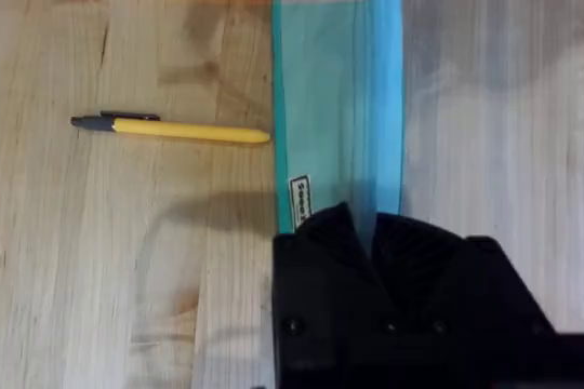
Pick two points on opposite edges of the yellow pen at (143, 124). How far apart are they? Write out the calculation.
True span ≈ 14.8 cm
Edge pixels: (71, 118), (270, 135)
Apparent span = √((270 − 71)² + (135 − 118)²) = 200 px
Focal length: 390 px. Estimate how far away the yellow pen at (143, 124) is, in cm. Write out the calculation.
Distance from the camera = focal length × true span / apparent span = 390 × 14.8 / 200 = 28.9 cm
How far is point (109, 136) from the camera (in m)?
0.295
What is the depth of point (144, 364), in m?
0.276
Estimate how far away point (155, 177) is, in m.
0.290
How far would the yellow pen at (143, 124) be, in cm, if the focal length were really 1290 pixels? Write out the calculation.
Distance from the camera = focal length × true span / apparent span = 1290 × 14.8 / 200 = 95.5 cm
